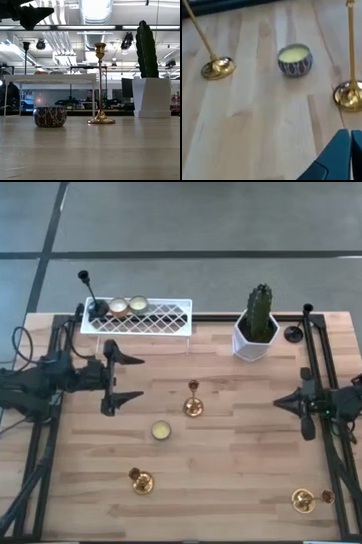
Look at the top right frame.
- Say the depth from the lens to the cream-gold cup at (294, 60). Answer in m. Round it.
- Estimated at 0.44 meters.
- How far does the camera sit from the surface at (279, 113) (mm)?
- The depth is 391 millimeters.
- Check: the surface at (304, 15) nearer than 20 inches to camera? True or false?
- false
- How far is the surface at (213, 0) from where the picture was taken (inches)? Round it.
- Looks like 31 inches.
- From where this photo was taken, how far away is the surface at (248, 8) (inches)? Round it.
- Estimated at 29 inches.
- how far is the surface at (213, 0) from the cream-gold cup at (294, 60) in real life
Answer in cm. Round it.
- That's roughly 45 centimeters.
